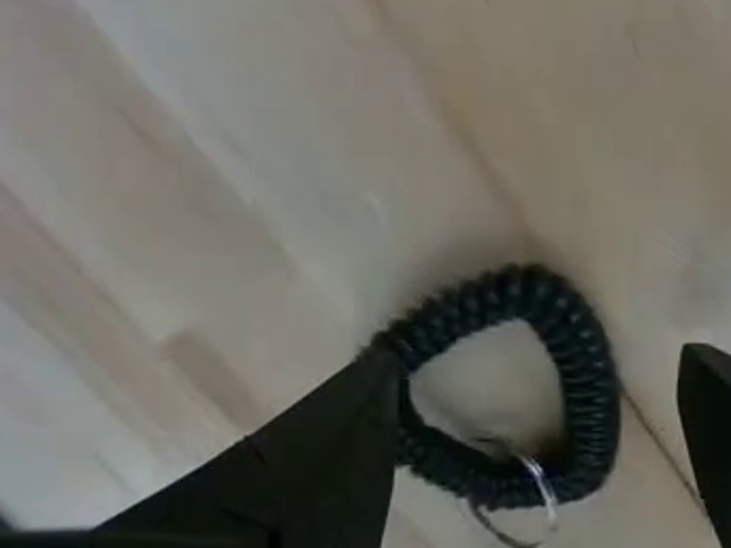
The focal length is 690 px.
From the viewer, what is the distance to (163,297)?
152 millimetres

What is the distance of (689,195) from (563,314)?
0.094 feet

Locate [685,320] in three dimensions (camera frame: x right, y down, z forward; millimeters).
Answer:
(53, 8, 109)

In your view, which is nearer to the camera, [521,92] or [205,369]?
[521,92]

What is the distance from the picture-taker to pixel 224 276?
142 mm

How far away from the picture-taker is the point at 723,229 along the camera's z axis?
0.326ft

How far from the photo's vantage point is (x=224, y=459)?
0.074 metres

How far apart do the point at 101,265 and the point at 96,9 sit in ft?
0.173

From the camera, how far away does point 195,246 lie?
14.1 centimetres

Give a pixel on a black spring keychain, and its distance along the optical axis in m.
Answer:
(501, 397), 0.130 m

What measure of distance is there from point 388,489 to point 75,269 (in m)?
0.091

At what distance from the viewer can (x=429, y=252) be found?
0.399ft

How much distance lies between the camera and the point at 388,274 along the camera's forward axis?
0.127m

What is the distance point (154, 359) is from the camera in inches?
6.40

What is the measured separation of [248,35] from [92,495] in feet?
0.458

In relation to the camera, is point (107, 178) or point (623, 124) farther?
point (107, 178)

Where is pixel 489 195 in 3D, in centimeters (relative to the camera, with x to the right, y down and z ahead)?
(2.0, -1.3, 11.2)

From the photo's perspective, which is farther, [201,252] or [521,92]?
[201,252]
